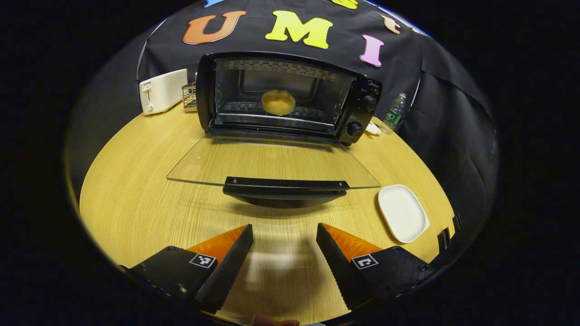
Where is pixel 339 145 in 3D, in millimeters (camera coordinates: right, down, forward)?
(113, -56, 313)

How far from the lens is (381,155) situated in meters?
0.324

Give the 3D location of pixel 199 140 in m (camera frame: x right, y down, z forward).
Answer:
(-0.181, -0.061, 0.246)

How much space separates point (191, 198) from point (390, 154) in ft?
1.544

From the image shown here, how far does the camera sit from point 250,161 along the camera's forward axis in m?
0.227

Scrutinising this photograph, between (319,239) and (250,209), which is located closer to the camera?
(319,239)

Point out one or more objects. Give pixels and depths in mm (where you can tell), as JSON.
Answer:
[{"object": "light wooden tabletop", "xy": [136, 181]}, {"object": "white rounded-square plate", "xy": [402, 213], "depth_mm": 196}, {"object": "black handle", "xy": [285, 184], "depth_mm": 141}, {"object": "round golden bread roll", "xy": [278, 102], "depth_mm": 250}, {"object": "clear plastic bottle", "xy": [394, 113]}, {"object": "white toaster", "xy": [162, 90]}]

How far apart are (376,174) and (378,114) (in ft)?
2.370

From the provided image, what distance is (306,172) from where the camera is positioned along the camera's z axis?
233mm

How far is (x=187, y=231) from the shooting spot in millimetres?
123

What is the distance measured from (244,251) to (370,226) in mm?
175

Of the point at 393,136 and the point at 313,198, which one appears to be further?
the point at 393,136

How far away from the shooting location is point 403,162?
0.330 meters

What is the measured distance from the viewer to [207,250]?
79 mm

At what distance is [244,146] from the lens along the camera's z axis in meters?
0.253

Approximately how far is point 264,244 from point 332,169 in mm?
179

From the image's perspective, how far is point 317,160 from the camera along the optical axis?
260 millimetres

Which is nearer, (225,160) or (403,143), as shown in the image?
(225,160)
